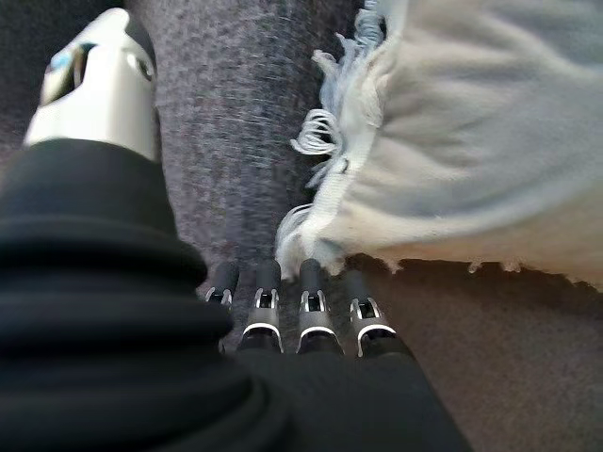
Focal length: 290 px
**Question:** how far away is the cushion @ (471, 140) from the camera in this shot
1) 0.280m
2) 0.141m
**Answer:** 2

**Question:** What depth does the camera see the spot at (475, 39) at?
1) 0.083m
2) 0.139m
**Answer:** 2

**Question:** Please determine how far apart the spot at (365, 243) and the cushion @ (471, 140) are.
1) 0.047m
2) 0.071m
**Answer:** 2

